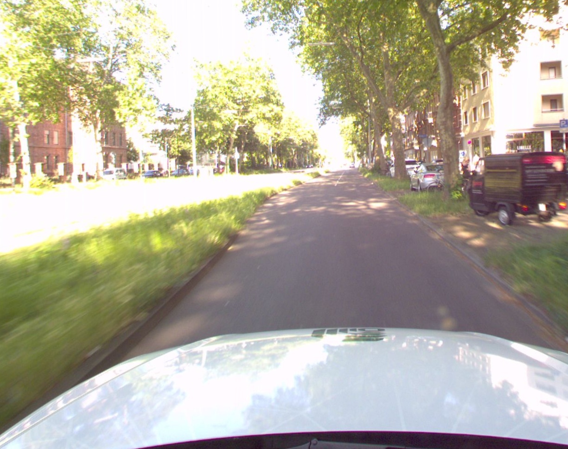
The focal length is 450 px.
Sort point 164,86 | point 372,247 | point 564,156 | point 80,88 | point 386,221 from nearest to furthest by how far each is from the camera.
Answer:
point 372,247, point 564,156, point 386,221, point 80,88, point 164,86

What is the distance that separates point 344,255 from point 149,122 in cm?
2686

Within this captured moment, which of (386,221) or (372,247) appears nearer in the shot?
(372,247)

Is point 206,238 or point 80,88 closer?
point 206,238

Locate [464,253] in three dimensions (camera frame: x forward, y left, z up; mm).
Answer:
(6934, -2873, -468)

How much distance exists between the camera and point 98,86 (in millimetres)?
42773

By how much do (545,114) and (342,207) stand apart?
30362mm

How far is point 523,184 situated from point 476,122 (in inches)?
1552

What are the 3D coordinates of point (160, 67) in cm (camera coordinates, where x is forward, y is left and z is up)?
(5263, 1406, 1814)

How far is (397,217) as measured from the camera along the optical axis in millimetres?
11810

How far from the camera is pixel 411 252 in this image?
24.0 ft

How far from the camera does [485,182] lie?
9940 mm

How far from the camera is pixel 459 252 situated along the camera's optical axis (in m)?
7.16

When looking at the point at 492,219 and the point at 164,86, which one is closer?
the point at 492,219

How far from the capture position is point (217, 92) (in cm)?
6397

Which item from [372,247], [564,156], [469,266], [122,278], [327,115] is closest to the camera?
[122,278]

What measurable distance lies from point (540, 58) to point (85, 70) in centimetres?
4374

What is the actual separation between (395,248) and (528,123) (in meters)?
36.1

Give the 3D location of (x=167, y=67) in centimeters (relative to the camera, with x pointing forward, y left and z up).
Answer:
(4904, 1244, 1693)

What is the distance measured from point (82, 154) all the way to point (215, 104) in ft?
83.5

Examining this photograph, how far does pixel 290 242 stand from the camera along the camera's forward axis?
28.8ft

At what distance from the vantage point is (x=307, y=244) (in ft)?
27.8

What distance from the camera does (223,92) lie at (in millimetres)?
66064
